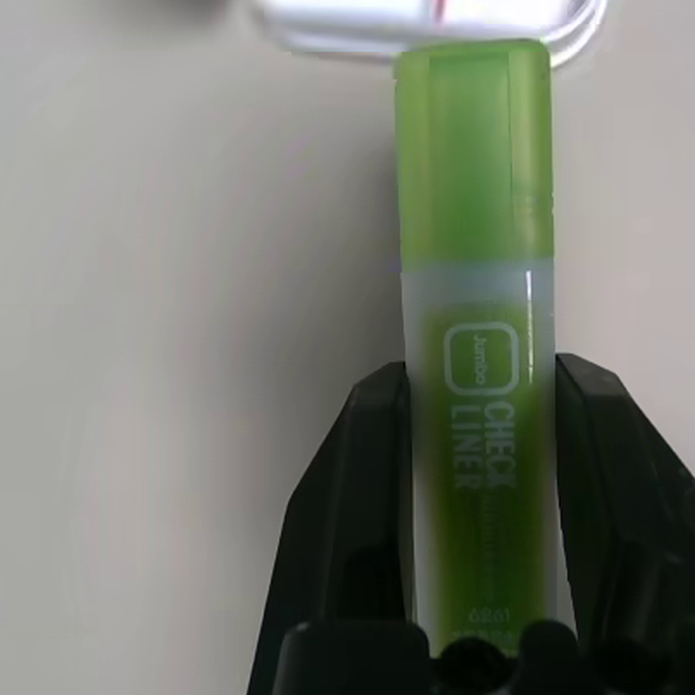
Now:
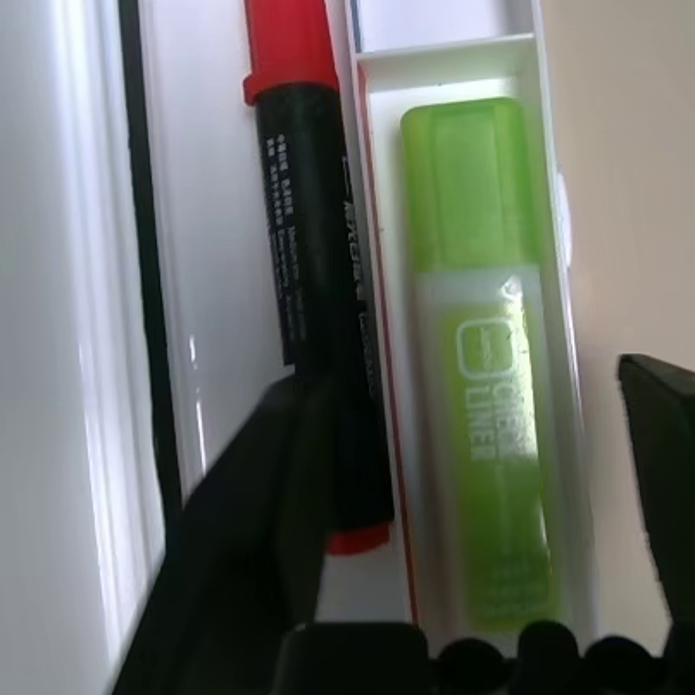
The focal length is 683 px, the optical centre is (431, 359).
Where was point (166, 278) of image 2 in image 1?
out of view
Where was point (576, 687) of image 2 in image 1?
on the gripper
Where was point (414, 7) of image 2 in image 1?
out of view
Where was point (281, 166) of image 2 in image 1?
out of view
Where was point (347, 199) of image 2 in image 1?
out of view
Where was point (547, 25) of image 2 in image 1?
out of view
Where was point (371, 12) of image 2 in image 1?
out of view
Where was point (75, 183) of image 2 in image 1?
out of view
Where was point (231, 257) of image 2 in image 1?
out of view
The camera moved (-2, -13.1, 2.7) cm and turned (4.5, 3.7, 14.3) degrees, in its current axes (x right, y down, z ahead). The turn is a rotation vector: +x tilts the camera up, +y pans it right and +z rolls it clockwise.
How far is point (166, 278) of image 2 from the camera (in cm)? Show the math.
Same point in image 1: out of view, so can't triangulate
Estimated depth ≈ 14.2 cm
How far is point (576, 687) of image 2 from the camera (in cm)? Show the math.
Same point in image 1: it moves with the camera, so can't triangulate
Estimated depth ≈ 5.8 cm
